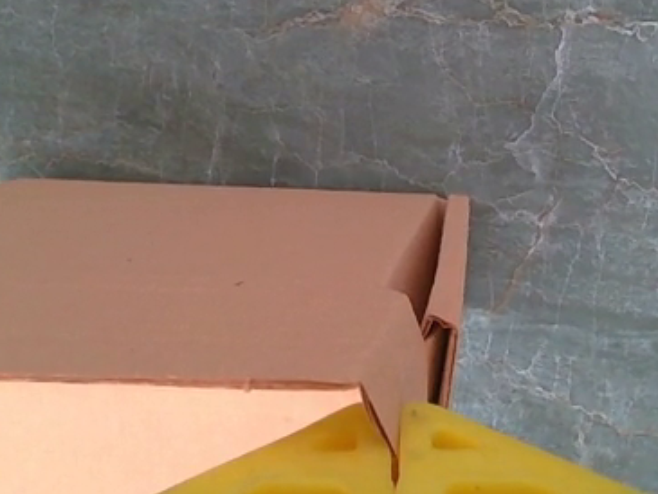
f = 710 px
**Question:** Depth of pixel [361, 457] from the viewer? Answer in a sentence.
**Answer:** Pixel [361, 457] is at a depth of 3.1 inches.

**Question:** Depth of pixel [246, 352] from the viewer? Answer in a sentence.
**Answer:** Pixel [246, 352] is at a depth of 4.5 inches.

**Question:** Depth of pixel [6, 22] from the viewer? Answer in a sentence.
**Answer:** Pixel [6, 22] is at a depth of 9.7 inches.

**Question:** Depth of pixel [213, 82] from the viewer? Answer in a sentence.
**Answer:** Pixel [213, 82] is at a depth of 9.1 inches.

**Question:** Depth of pixel [132, 128] from the viewer? Answer in a sentence.
**Answer:** Pixel [132, 128] is at a depth of 9.5 inches.

